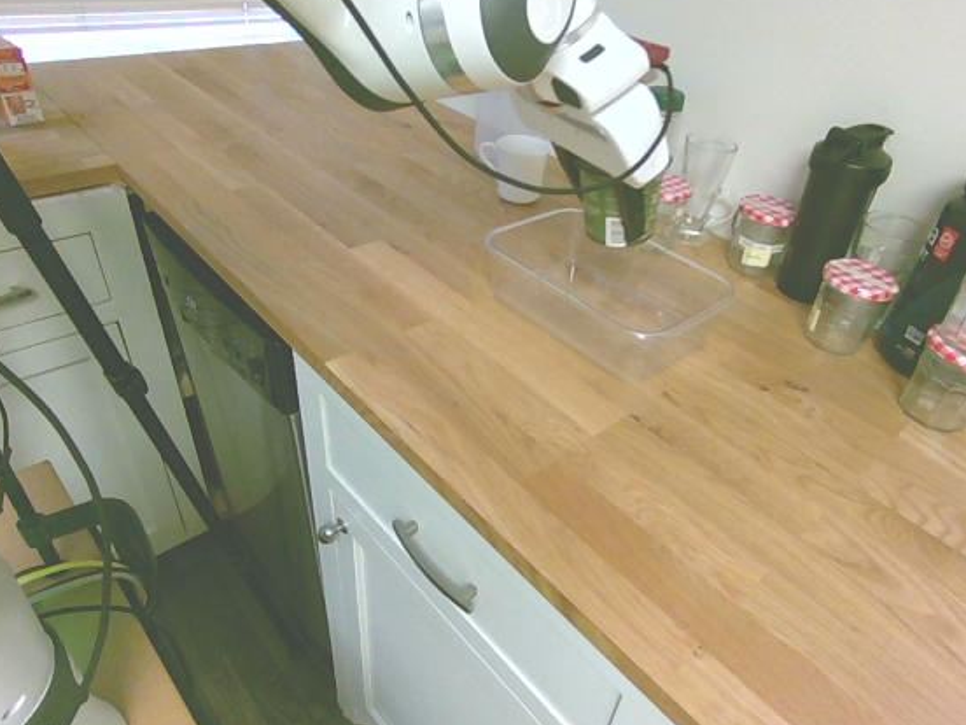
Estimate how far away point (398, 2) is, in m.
0.45
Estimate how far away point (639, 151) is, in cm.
54.8
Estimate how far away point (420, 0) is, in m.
0.44
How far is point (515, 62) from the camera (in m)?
0.44
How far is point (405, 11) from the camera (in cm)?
44.8
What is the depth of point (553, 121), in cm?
63.5
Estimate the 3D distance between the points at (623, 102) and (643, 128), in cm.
2.6
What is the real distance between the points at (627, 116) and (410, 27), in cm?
17.8
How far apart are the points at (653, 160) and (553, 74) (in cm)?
10.5
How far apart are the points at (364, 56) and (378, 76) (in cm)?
1.5
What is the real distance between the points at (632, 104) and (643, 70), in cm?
2.5
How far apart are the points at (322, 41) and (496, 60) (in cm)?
12.7
